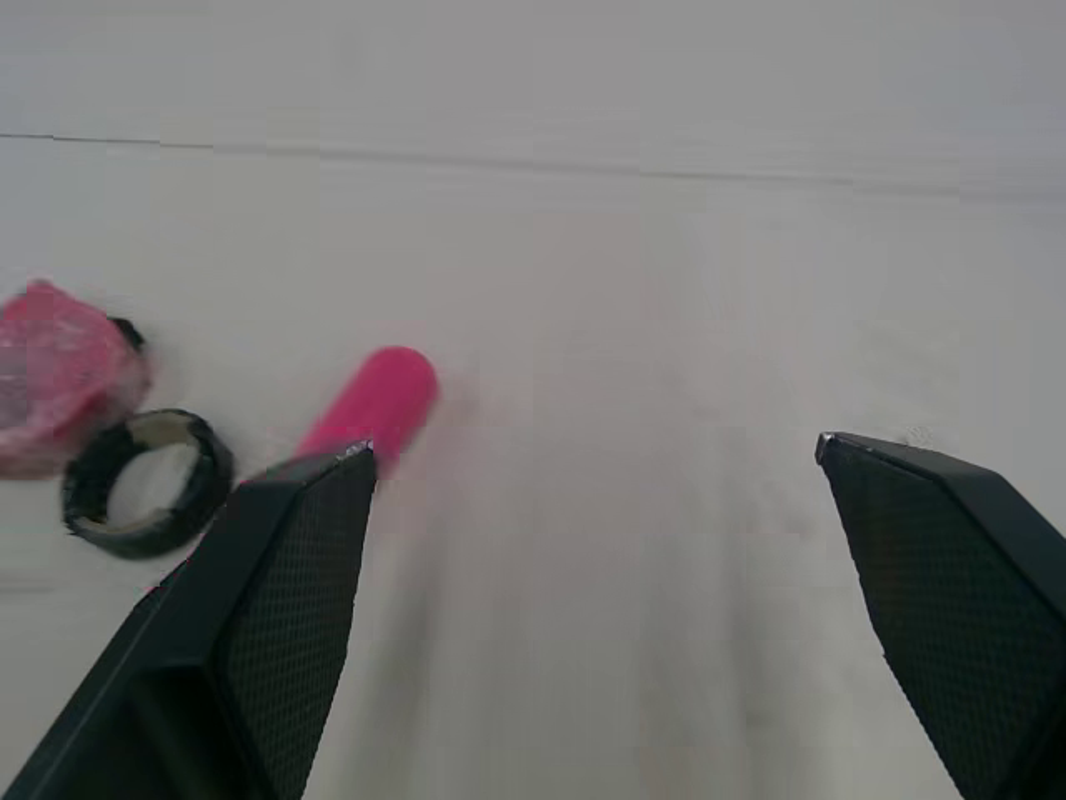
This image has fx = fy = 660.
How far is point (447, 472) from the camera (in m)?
0.190
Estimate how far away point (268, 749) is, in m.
0.062
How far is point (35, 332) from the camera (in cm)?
20.8
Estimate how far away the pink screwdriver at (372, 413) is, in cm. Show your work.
Real span ~ 2.5 cm
Edge pixels: (341, 391), (412, 441)
Apparent span = sqrt((412 - 341)**2 + (441 - 391)**2) = 87 px
Depth = focal length * real span / apparent span = 660 * 2.5 / 87 = 19.0 cm
